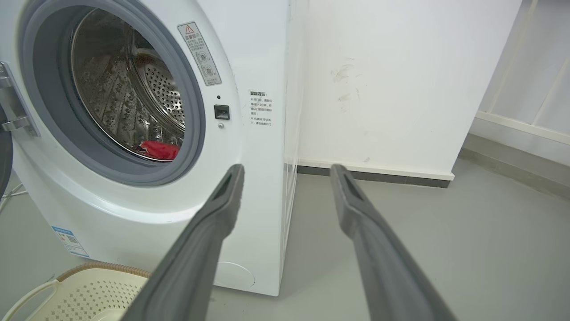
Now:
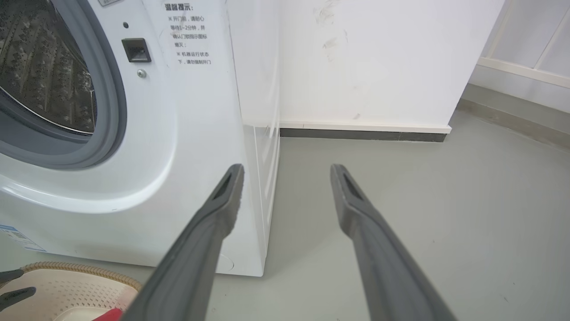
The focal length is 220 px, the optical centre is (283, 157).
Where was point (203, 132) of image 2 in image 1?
[256, 167]
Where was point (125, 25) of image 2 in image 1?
[218, 97]
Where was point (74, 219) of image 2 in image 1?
[132, 228]
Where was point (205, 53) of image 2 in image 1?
[269, 119]
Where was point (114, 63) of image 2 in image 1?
[203, 117]
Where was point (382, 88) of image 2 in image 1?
[389, 137]
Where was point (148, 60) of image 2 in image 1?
[228, 118]
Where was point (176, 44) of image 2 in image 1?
[252, 113]
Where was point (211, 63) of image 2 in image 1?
[271, 125]
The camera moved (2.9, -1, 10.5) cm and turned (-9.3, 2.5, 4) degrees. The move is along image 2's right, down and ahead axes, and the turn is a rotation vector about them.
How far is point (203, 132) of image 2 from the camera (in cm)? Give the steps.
Same point in image 1: (256, 167)
Lens distortion: small
Corrected for the turn = (256, 167) rotated by (9.3, -2.5, -4) degrees = (246, 133)
Shift in x = 246 - 203 = 43 px
Pixels from centre = 246 - 283 = -37 px
Depth = (focal length * move right - pixels from centre * move ahead) / shift = (220 * 2.9 - (-37) * 10.5) / 43 = (638 - (-388.5)) / 43 = 1026.5 / 43 = 23.9 cm
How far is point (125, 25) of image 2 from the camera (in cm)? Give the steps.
Same point in image 1: (218, 97)
Lens distortion: small
Corrected for the turn = (218, 97) rotated by (9.3, -2.5, -4) degrees = (198, 61)
Shift in x = 198 - 125 = 73 px
Pixels from centre = 198 - 283 = -85 px
Depth = (focal length * move right - pixels from centre * move ahead) / shift = (220 * 2.9 - (-85) * 10.5) / 73 = (638 - (-892.5)) / 73 = 1530.5 / 73 = 21.0 cm
